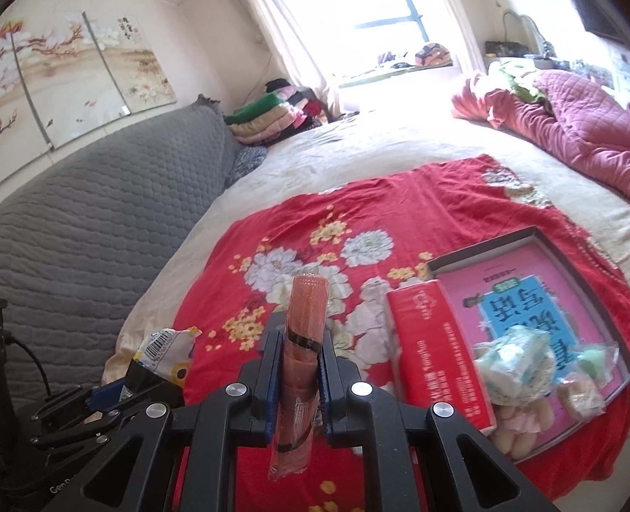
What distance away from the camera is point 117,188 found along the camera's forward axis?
0.743 metres

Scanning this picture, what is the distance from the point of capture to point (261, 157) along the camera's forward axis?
152.6cm

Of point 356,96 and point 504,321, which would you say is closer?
point 504,321

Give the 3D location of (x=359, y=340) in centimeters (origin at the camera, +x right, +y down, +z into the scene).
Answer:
(6.3, 11.6, 34.8)

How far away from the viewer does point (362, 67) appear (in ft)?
8.605

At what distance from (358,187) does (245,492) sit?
703 mm

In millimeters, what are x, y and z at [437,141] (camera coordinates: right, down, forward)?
(444, -419, 819)

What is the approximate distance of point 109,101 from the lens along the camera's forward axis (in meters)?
0.898

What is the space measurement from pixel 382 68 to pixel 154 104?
240.9cm

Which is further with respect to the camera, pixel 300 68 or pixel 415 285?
pixel 300 68

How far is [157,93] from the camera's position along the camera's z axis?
51.52 inches

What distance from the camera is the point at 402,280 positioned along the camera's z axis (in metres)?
0.403

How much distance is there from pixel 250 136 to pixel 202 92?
788 mm

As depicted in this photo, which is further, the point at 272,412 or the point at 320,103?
the point at 320,103

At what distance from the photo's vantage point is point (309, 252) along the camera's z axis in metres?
0.570

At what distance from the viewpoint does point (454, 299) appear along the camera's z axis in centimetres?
33.3

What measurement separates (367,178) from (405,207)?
234 mm

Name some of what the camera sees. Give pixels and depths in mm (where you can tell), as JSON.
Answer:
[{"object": "flat salmon-pink pack", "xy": [303, 362], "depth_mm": 91}, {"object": "shallow box", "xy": [533, 238]}, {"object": "red tissue pack", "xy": [431, 354], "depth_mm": 213}]
